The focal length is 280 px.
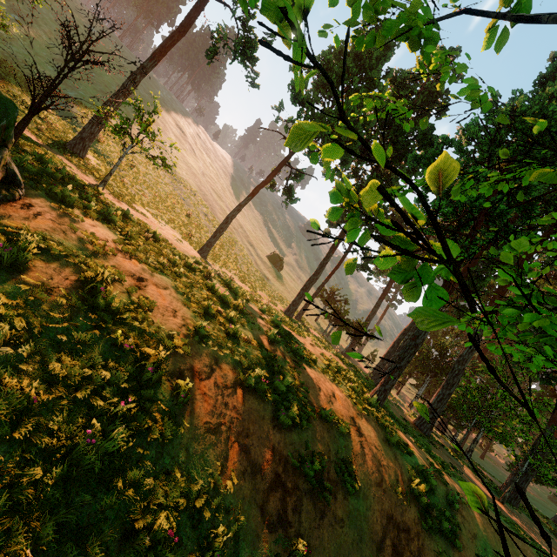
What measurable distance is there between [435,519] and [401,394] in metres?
50.5

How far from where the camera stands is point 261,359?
8945 mm

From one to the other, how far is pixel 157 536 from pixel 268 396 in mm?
4074

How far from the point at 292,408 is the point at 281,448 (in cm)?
100

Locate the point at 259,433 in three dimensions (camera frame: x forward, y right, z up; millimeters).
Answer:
(6875, -462, -3835)

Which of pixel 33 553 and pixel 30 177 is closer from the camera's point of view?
pixel 33 553

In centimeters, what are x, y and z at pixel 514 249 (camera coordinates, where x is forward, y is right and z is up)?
(484, 411, 51)

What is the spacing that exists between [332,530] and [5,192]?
35.9 ft

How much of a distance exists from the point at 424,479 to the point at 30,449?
11361 millimetres

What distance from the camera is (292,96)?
20.0 m

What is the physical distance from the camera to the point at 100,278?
611cm

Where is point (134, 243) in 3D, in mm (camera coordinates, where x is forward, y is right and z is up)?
(9578, -4954, 1212)

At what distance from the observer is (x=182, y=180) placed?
35531mm

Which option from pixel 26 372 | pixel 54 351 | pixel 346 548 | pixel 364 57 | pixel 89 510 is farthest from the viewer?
pixel 364 57

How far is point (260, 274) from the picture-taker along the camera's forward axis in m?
39.9

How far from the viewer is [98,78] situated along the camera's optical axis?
3891 cm

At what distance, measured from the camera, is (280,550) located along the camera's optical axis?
5.64 metres

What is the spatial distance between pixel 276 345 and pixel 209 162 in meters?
67.8

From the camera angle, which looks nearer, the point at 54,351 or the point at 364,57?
the point at 54,351

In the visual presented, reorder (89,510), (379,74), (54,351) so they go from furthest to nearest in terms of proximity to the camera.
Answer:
1. (379,74)
2. (54,351)
3. (89,510)

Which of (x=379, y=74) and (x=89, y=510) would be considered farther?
(x=379, y=74)

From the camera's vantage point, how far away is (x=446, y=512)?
29.5ft

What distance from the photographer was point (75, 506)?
11.8 feet
